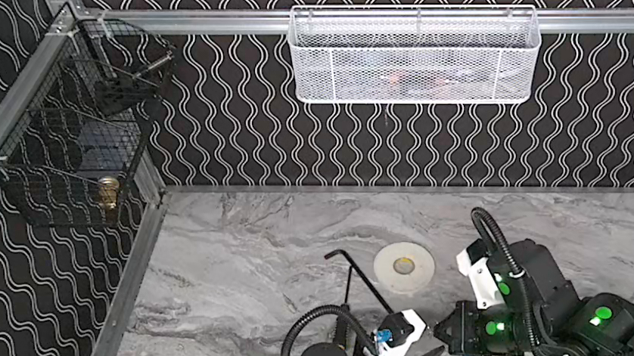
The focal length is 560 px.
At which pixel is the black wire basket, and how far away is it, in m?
(73, 155), 0.952 m
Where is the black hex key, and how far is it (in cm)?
(340, 252), 111.7 cm
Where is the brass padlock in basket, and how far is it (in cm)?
(107, 184), 82.3 cm
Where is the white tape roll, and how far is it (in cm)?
(405, 268), 108.8 cm
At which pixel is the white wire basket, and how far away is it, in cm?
(442, 57), 61.7 cm
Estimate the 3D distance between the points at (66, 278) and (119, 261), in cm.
19.3
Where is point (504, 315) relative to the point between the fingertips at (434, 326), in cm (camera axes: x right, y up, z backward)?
7.2, 2.9, 12.1
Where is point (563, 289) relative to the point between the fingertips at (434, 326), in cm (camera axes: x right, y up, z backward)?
12.2, 6.4, 18.1
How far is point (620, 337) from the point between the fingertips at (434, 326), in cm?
28.4
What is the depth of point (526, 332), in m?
0.596
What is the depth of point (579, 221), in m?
1.169
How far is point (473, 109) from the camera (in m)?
1.119
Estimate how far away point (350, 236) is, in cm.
114.1
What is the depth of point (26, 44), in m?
0.846
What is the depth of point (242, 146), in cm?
118.6
